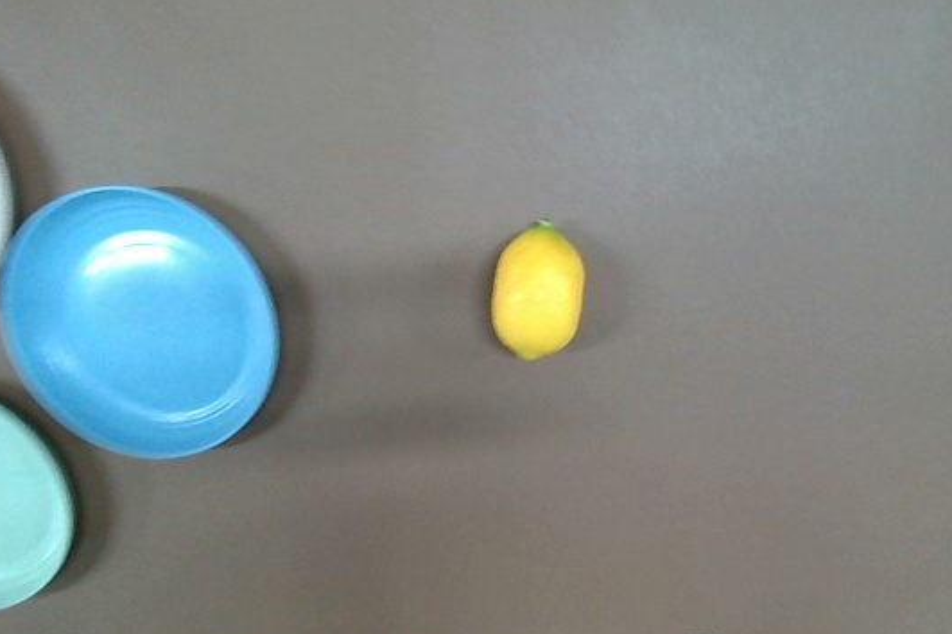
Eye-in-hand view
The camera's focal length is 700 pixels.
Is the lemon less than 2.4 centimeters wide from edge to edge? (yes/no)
No
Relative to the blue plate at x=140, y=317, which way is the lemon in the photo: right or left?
Right
